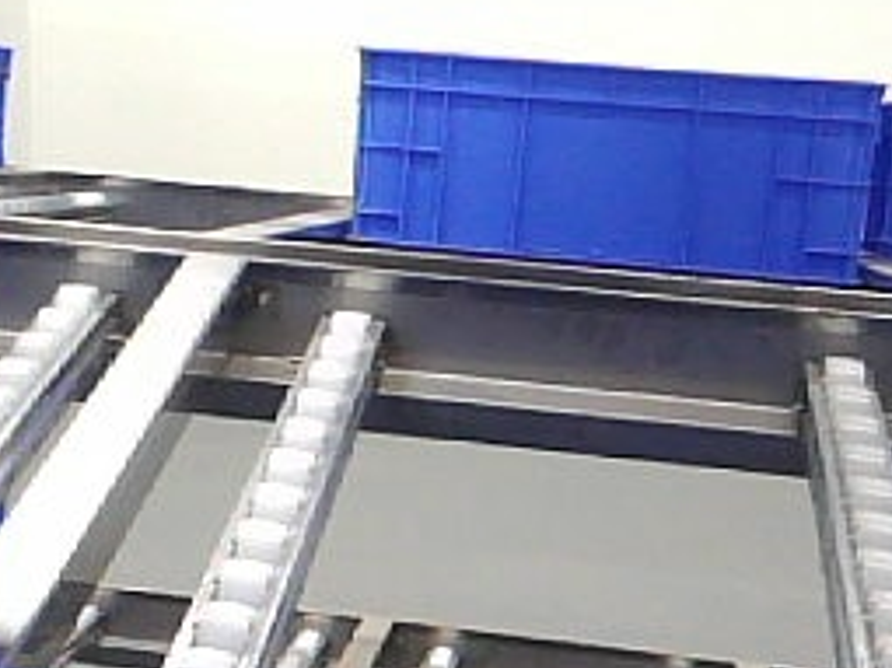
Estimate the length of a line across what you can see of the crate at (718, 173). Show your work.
True size ≈ 42.0 cm
Edges: (360, 143), (869, 185)
Apparent size = sqrt((869 - 360)^2 + (185 - 143)^2) = 511 px
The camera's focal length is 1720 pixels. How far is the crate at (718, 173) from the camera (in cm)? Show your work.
Distance from the camera = focal length * true size / apparent size = 1720 * 42.0 / 511 = 141.4 cm
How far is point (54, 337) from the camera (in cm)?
103.3
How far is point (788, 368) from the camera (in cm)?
107.2
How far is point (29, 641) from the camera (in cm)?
72.0
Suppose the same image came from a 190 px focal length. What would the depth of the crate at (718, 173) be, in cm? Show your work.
Distance from the camera = focal length * true size / apparent size = 190 * 42.0 / 511 = 15.6 cm
